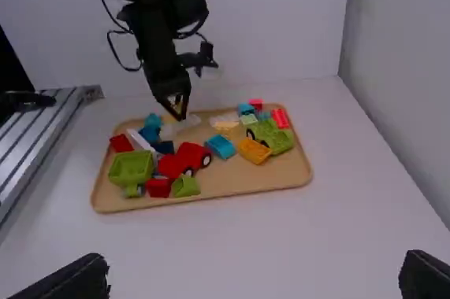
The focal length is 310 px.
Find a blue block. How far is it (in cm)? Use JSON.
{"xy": [219, 145], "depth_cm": 58.9}
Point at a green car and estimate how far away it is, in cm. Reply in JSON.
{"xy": [265, 132], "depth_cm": 60.9}
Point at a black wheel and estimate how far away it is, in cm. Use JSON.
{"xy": [207, 158], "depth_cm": 57.1}
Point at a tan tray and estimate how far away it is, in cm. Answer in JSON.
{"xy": [233, 176], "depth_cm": 55.0}
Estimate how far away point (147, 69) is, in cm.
51.2
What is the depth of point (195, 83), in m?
0.82
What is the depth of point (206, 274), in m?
0.41
